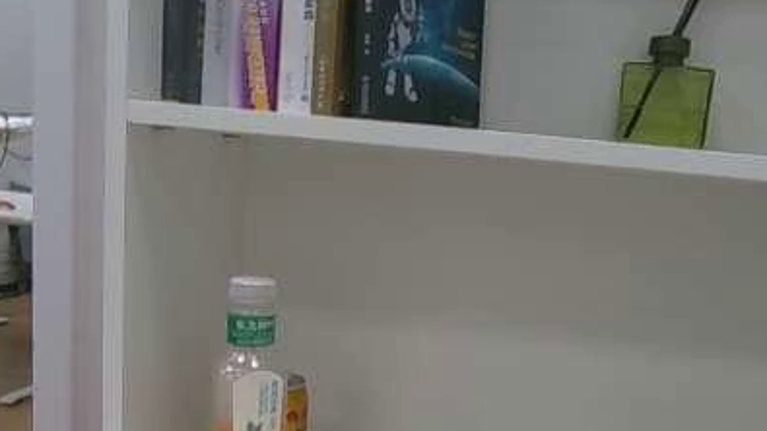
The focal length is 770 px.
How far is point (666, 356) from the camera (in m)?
0.81
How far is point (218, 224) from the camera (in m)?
0.77
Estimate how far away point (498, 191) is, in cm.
79.9
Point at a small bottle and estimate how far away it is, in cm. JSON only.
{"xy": [678, 103], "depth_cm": 72.9}
